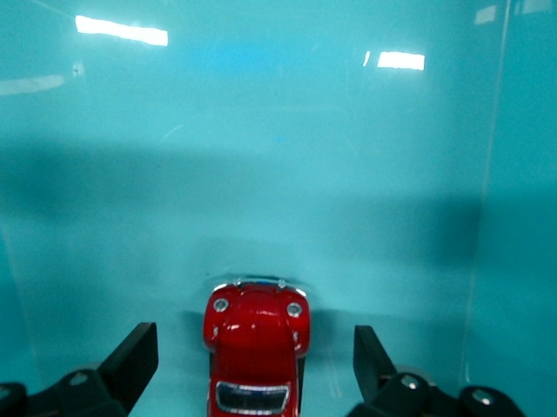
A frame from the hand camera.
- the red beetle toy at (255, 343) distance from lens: 13.9 cm
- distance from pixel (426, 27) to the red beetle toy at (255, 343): 14.3 cm
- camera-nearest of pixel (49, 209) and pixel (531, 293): Pixel (531, 293)
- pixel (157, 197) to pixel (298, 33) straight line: 9.0 cm
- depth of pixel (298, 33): 13.1 cm
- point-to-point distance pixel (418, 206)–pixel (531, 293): 5.3 cm
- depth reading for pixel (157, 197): 14.8 cm
